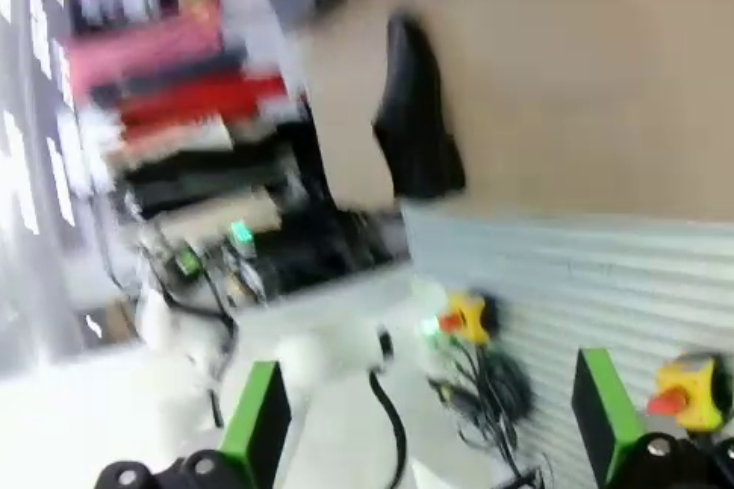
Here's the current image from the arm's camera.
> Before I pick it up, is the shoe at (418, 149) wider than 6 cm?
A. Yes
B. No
A
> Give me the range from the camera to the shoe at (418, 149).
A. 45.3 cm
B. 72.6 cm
B
